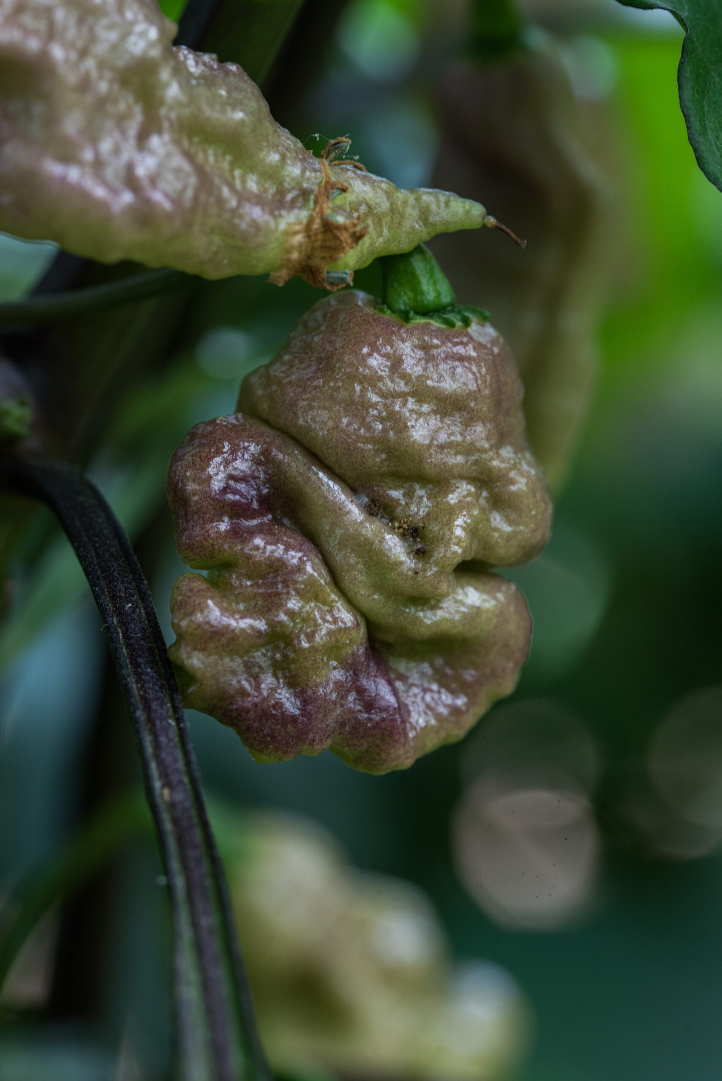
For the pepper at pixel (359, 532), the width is 3.5 cm.
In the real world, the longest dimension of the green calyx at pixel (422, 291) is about 1.2 cm.
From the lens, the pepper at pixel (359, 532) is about 15.1 cm away.
